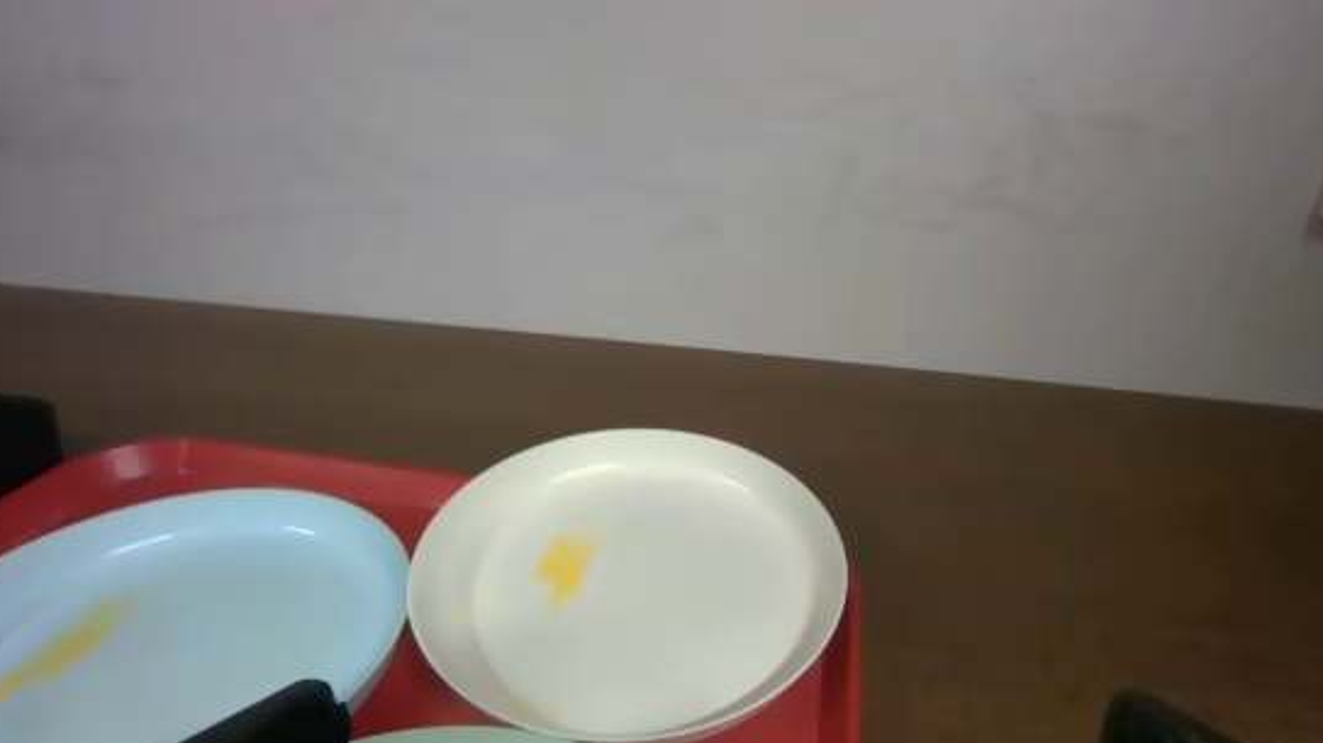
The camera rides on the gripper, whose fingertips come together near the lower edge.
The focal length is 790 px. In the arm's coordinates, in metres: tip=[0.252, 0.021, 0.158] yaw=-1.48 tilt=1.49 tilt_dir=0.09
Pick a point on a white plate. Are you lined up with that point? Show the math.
White plate: pixel (629, 573)
Spot straight below the gripper: below the picture
Error right in the picture: about -0.034 m
Error up in the picture: about 0.219 m
Picture right, in the arm's axes = (cos(yaw), sin(yaw)) = (cos(-1.48), sin(-1.48)) = (0.091, -0.996)
Picture up, in the arm's axes = (-sin(yaw), cos(yaw)) = (0.996, 0.091)
Move = error right * picture right + error up * picture up = -0.034 * (0.091, -0.996) + 0.219 * (0.996, 0.091) = (0.215, 0.054) m
New position = tip + move = (0.252, 0.021) + (0.215, 0.054) = (0.467, 0.075) m
Distance to move = sqrt(0.215^2 + 0.054^2) = 0.222 m
Lined up (within 0.02 m)? 0.222 >= 0.02, so no
